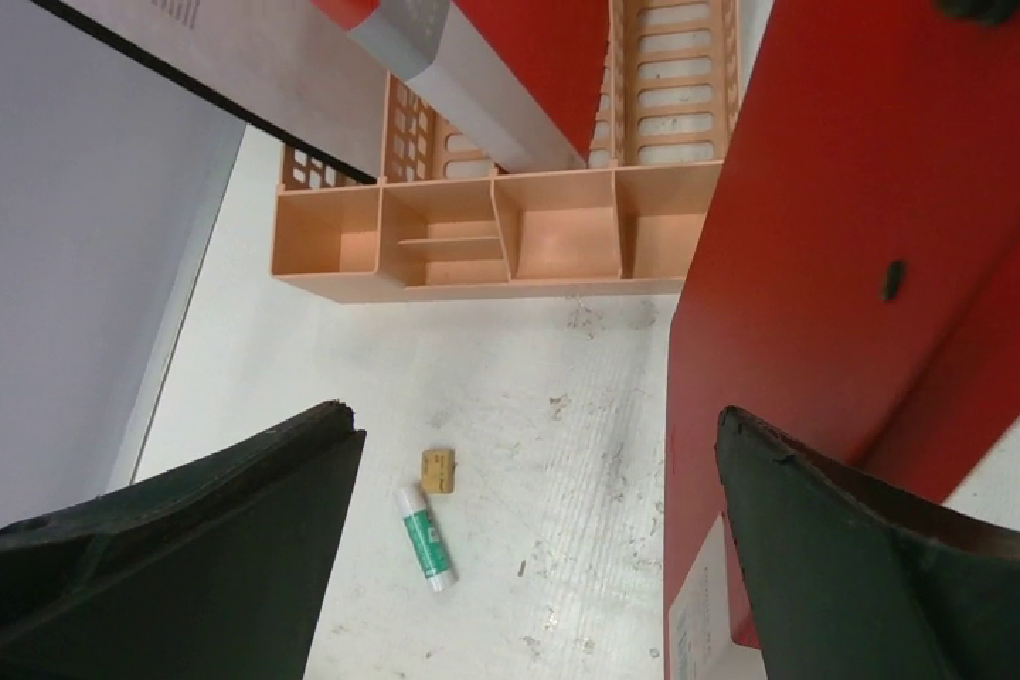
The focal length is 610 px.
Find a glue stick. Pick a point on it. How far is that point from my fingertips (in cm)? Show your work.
Where the fingertips would meet: at (533, 417), depth: about 14.9 cm
Glue stick: at (414, 509), depth: about 46.2 cm
Forward = object depth - fingertip depth = 46.2 - 14.9 = 31.3 cm
Right of the fingertips: about -10.1 cm
Down from the fingertips: about 10.5 cm
Distance = sqrt(forward^2 + right^2 + down^2) = sqrt(31.3^2 + (-10.1)^2 + 10.5^2) = 34.5 cm
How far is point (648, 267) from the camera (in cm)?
46.5
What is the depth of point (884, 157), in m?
0.12
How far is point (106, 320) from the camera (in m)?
0.52
